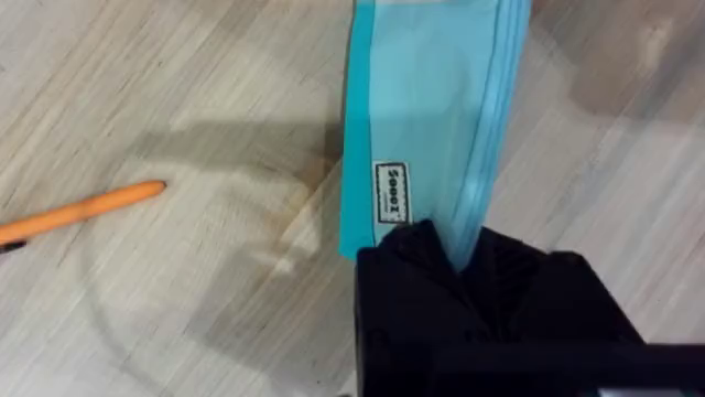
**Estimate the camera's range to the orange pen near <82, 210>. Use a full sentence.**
The depth of the orange pen near <82, 210> is 8.8 in.

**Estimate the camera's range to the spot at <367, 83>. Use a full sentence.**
The depth of the spot at <367, 83> is 8.9 in.

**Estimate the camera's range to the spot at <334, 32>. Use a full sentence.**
The depth of the spot at <334, 32> is 9.7 in.

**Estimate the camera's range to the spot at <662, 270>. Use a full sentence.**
The depth of the spot at <662, 270> is 11.5 in.

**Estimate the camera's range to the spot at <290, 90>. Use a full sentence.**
The depth of the spot at <290, 90> is 9.6 in.

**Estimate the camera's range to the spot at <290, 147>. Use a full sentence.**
The depth of the spot at <290, 147> is 9.7 in.

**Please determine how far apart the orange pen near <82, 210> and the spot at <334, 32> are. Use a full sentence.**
The 3D distance between the orange pen near <82, 210> and the spot at <334, 32> comes to 7.0 in.

